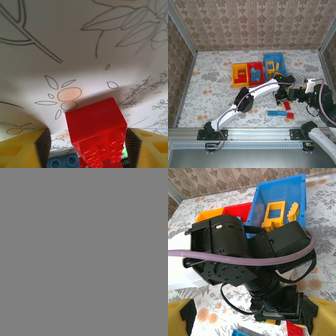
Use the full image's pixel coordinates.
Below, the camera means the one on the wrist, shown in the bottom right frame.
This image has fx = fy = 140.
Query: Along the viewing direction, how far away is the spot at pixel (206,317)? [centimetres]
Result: 39.8 cm
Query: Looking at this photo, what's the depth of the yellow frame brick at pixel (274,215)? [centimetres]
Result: 50.4 cm
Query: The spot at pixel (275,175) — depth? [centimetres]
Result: 62.1 cm
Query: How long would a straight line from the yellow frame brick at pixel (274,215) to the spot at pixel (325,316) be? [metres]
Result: 0.469 m
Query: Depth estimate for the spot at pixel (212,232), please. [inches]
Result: 6.3 in
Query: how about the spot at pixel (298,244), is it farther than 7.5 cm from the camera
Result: Yes
